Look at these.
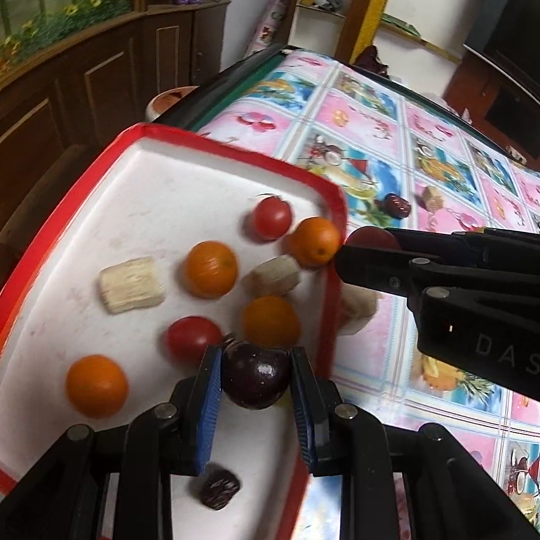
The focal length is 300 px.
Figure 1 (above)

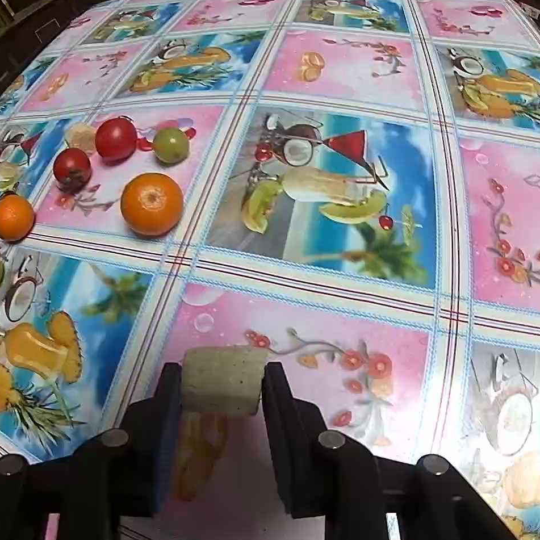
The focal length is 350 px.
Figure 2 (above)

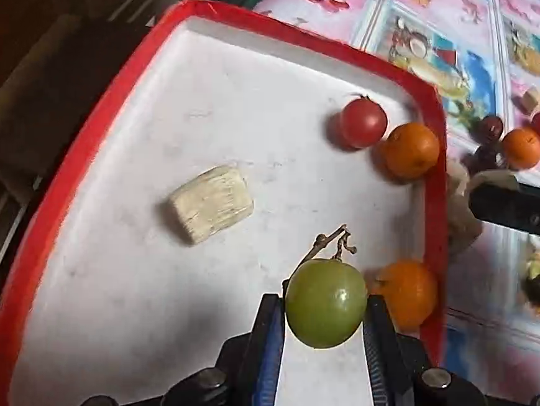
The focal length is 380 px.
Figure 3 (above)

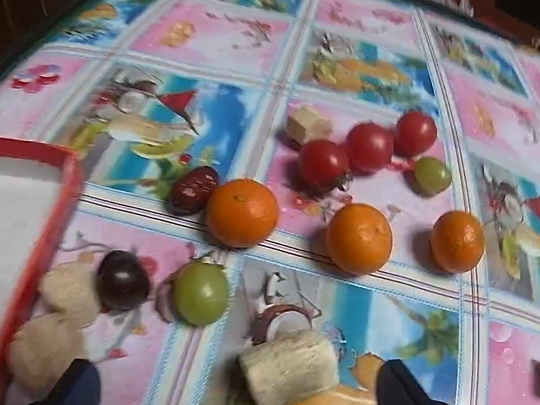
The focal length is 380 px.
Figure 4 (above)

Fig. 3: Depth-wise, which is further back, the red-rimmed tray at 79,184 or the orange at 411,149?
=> The orange
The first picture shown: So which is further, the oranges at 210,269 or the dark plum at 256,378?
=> The oranges
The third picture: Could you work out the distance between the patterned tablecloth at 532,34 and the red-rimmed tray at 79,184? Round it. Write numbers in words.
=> Fifty-three centimetres
